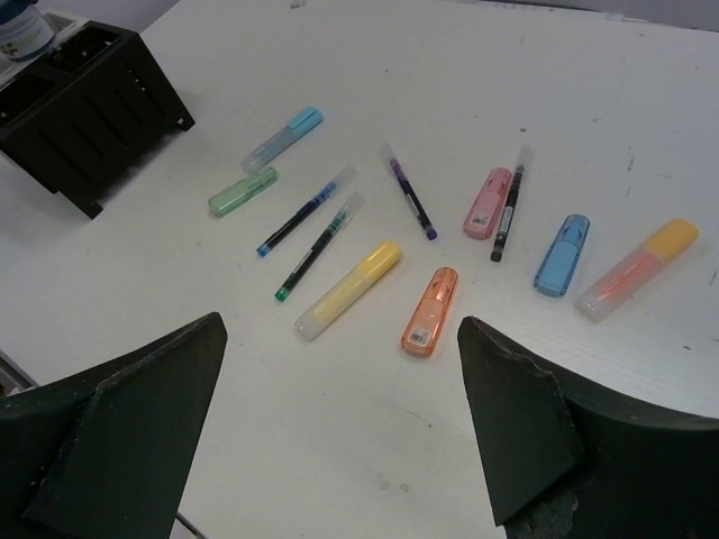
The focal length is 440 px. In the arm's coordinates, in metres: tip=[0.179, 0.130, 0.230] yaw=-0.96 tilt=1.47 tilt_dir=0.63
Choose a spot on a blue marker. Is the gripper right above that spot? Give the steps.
Blue marker: pixel (553, 280)
Where the gripper would land: (413, 456)
Gap right in the picture ≈ 0.126 m
Gap up in the picture ≈ 0.130 m
Picture right, in the arm's axes = (cos(yaw), sin(yaw)) = (cos(-0.96), sin(-0.96)) = (0.574, -0.819)
Picture up, in the arm's axes = (-sin(yaw), cos(yaw)) = (0.819, 0.574)
Move = gap right × picture right + gap up × picture up = 0.126 × (0.574, -0.819) + 0.130 × (0.819, 0.574) = (0.179, -0.029) m
Target = tip + move = (0.179, 0.130) + (0.179, -0.029) = (0.358, 0.101) m
Distance to move = √(0.179² + (-0.029)²) = 0.181 m
Lined up (within 0.02 m)? 0.181 ≥ 0.02, so no
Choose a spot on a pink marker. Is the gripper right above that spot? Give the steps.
Pink marker: pixel (483, 218)
Where the gripper would land: (413, 456)
Gap right in the picture ≈ 0.079 m
Gap up in the picture ≈ 0.202 m
Picture right, in the arm's axes = (cos(yaw), sin(yaw)) = (cos(-0.96), sin(-0.96)) = (0.574, -0.819)
Picture up, in the arm's axes = (-sin(yaw), cos(yaw)) = (0.819, 0.574)
Move = gap right × picture right + gap up × picture up = 0.079 × (0.574, -0.819) + 0.202 × (0.819, 0.574) = (0.211, 0.051) m
Target = tip + move = (0.179, 0.130) + (0.211, 0.051) = (0.390, 0.181) m
Distance to move = √(0.211² + 0.051²) = 0.217 m
Lined up (within 0.02 m)? 0.217 ≥ 0.02, so no
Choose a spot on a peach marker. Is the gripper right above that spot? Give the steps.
Peach marker: pixel (677, 235)
Where the gripper would land: (413, 456)
Gap right in the picture ≈ 0.229 m
Gap up in the picture ≈ 0.158 m
Picture right, in the arm's axes = (cos(yaw), sin(yaw)) = (cos(-0.96), sin(-0.96)) = (0.574, -0.819)
Picture up, in the arm's axes = (-sin(yaw), cos(yaw)) = (0.819, 0.574)
Move = gap right × picture right + gap up × picture up = 0.229 × (0.574, -0.819) + 0.158 × (0.819, 0.574) = (0.261, -0.097) m
Target = tip + move = (0.179, 0.130) + (0.261, -0.097) = (0.440, 0.033) m
Distance to move = √(0.261² + (-0.097)²) = 0.278 m
Lined up (within 0.02 m)? 0.278 ≥ 0.02, so no
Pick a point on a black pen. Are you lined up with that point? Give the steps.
Black pen: pixel (528, 152)
Where the gripper would land: (413, 456)
Gap right in the picture ≈ 0.139 m
Gap up in the picture ≈ 0.292 m
Picture right, in the arm's axes = (cos(yaw), sin(yaw)) = (cos(-0.96), sin(-0.96)) = (0.574, -0.819)
Picture up, in the arm's axes = (-sin(yaw), cos(yaw)) = (0.819, 0.574)
Move = gap right × picture right + gap up × picture up = 0.139 × (0.574, -0.819) + 0.292 × (0.819, 0.574) = (0.319, 0.054) m
Target = tip + move = (0.179, 0.130) + (0.319, 0.054) = (0.498, 0.184) m
Distance to move = √(0.319² + 0.054²) = 0.324 m
Lined up (within 0.02 m)? 0.324 ≥ 0.02, so no
